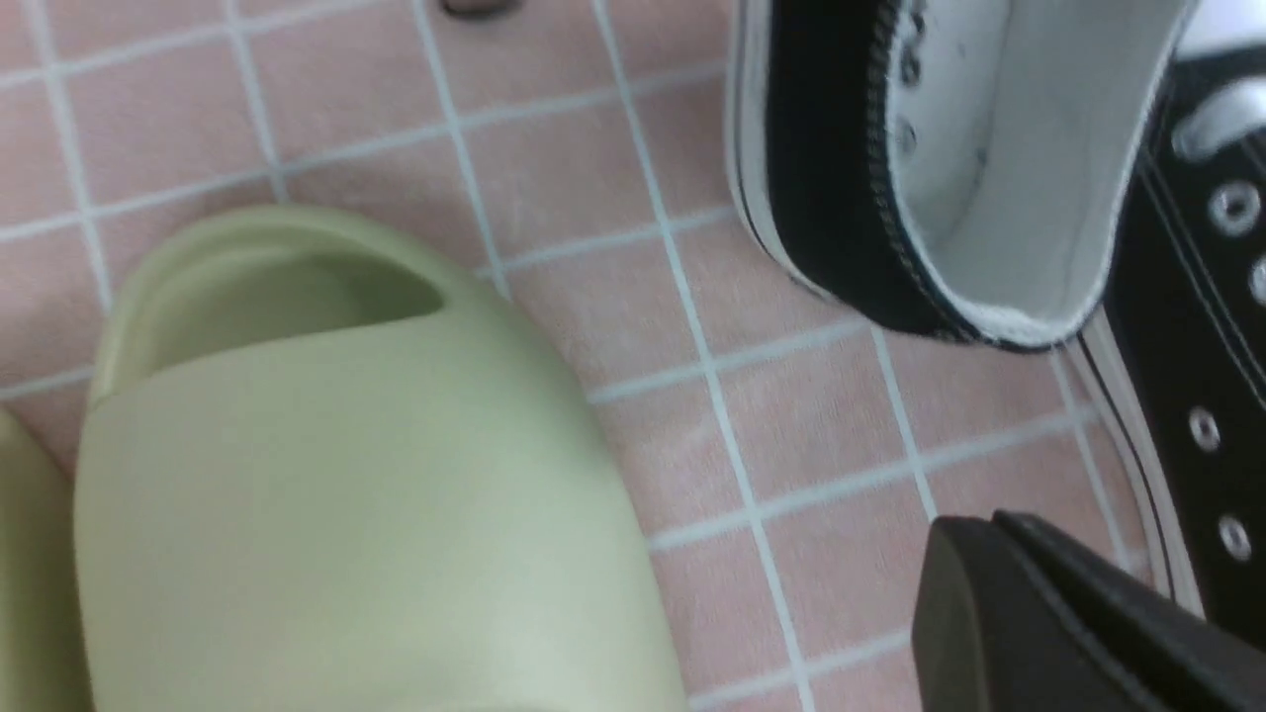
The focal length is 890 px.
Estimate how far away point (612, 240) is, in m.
0.240
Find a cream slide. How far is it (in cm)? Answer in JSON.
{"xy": [362, 550], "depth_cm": 15.0}
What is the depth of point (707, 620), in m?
0.227
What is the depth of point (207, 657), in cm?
14.4
